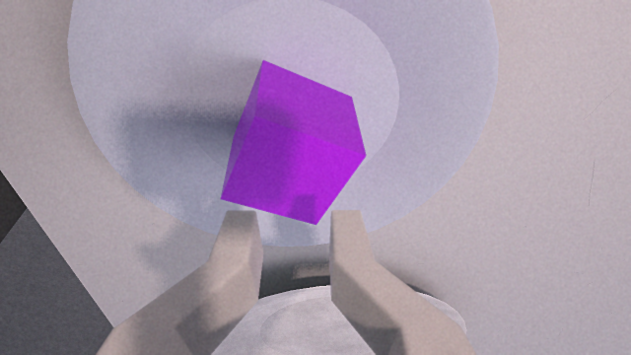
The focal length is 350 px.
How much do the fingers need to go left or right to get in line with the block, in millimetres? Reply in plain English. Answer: Seen from the wrist camera, the block is offset from the fingertips by 2 millimetres left.
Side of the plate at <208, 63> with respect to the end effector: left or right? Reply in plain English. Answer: To grasp the plate at <208, 63>, the jaws have to slide left.
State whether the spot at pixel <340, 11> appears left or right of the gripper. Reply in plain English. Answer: To center on the spot at pixel <340, 11>, the arm must translate right.
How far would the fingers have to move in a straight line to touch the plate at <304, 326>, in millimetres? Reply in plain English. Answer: Distance from the fingertips to the plate at <304, 326>: 287 millimetres.
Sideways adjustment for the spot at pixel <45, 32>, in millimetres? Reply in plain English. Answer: The TCP must translate sideways to align with the spot at pixel <45, 32>, by 114 millimetres left.
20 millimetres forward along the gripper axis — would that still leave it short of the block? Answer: Yes.
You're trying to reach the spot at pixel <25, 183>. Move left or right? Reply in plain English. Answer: The side of the gripper that the spot at pixel <25, 183> is on is the left.
